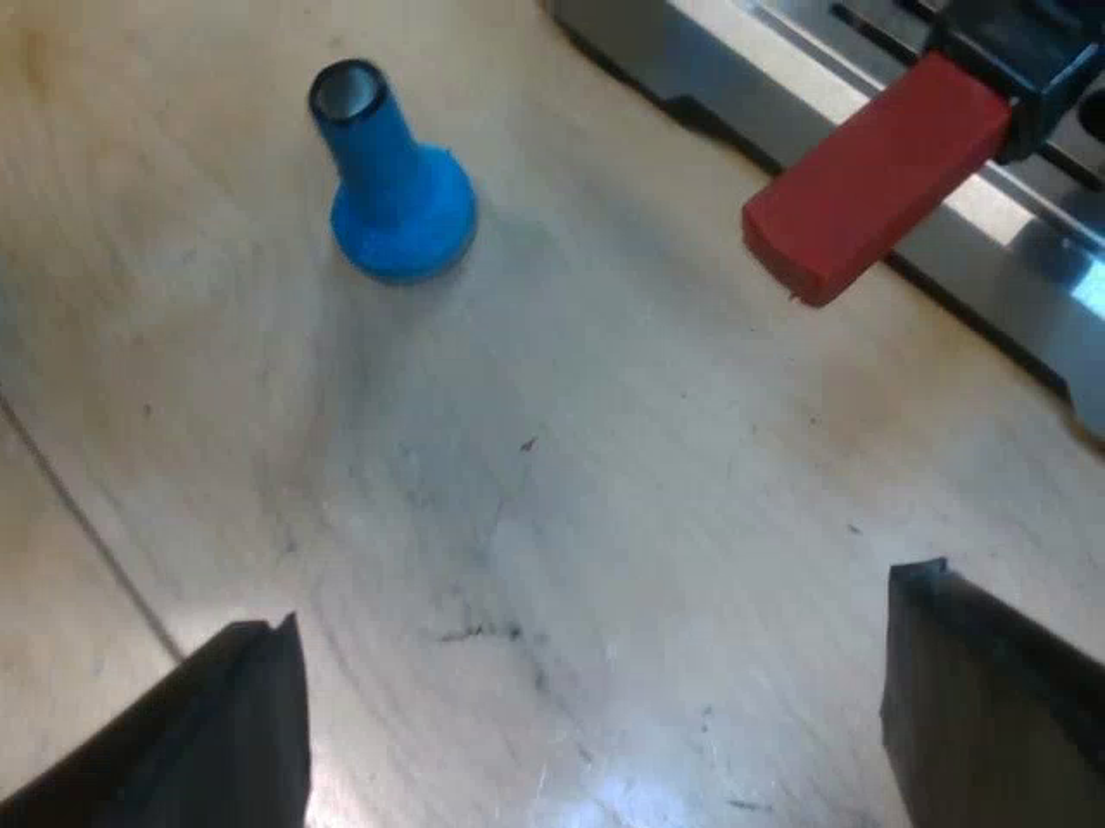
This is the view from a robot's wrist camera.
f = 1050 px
Along whichever side is longest, how long is the blue tamper at (399,181)?
=> I'd guess 7.2 cm.
Distance of the wooden table at (570,777) from the lens?
=> 30.1 cm.
Q: distance between the blue tamper at (399,181) and the wooden table at (570,777)?
=> ~19.1 cm
